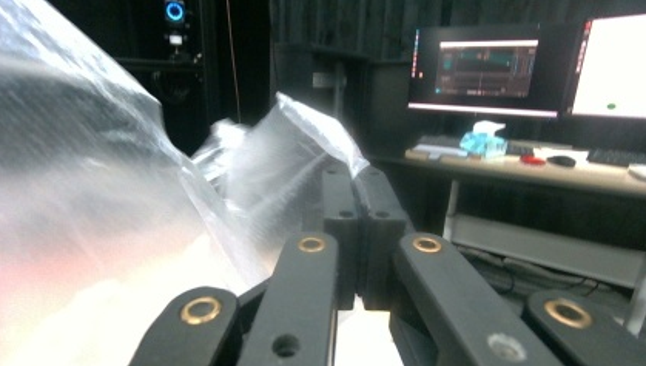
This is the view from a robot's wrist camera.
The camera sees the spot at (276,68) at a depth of 1.8 meters.
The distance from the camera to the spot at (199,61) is 1.5 meters.
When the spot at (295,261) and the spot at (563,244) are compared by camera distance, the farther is the spot at (563,244).
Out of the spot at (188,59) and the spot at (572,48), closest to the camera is the spot at (572,48).
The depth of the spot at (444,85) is 1.5 meters.
